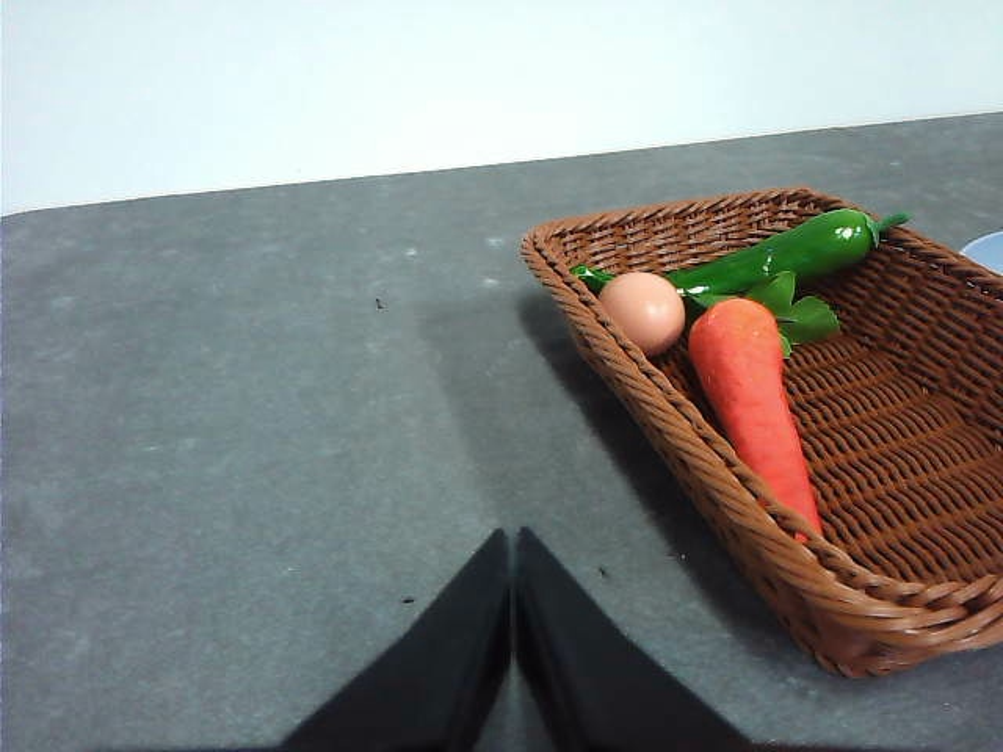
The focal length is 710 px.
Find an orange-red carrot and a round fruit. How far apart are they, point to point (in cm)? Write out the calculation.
Orange-red carrot: at (753, 394), depth ≈ 29.4 cm
Round fruit: at (643, 310), depth ≈ 35.2 cm
Gap in the image plane ≈ 5.3 cm
Depth gap = 35.2 − 29.4 = 5.8 cm
Straight-line distance = √(gap in the image plane² + depth gap²) = √(5.3² + 5.8²) = 7.9 cm
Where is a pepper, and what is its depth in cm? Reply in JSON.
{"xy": [800, 253], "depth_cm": 37.9}
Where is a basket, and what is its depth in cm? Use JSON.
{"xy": [690, 445], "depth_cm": 23.4}
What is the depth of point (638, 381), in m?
0.264
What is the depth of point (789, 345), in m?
0.363
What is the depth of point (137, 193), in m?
0.650
